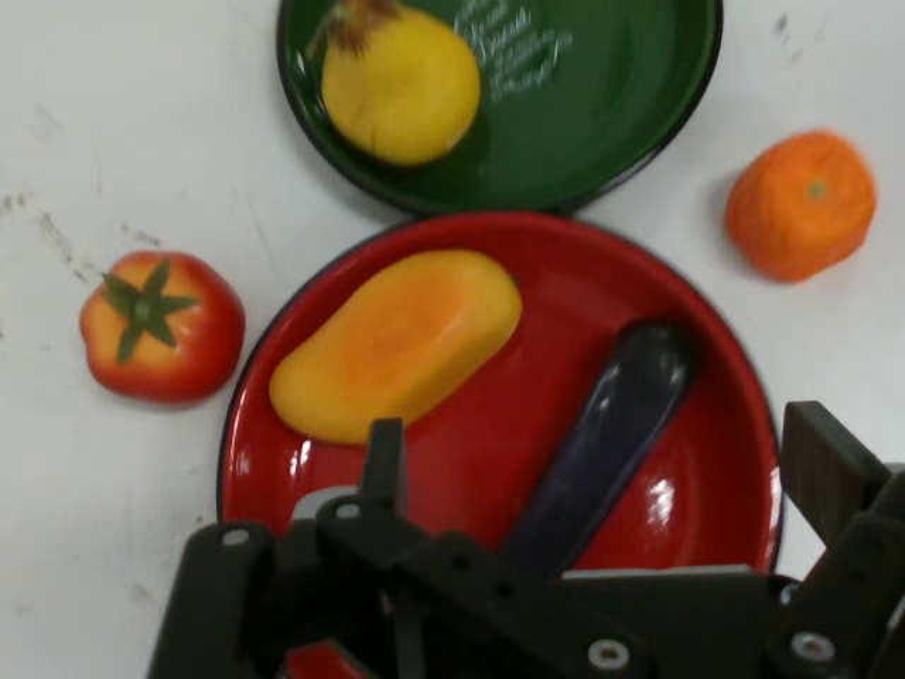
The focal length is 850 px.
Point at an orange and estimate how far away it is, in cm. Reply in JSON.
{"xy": [802, 204], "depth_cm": 35.4}
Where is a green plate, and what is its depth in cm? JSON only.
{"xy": [596, 81], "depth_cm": 40.6}
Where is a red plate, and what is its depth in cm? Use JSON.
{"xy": [702, 502], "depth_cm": 37.0}
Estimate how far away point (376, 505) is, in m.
0.14
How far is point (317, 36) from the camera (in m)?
0.39
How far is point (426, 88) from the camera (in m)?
0.35
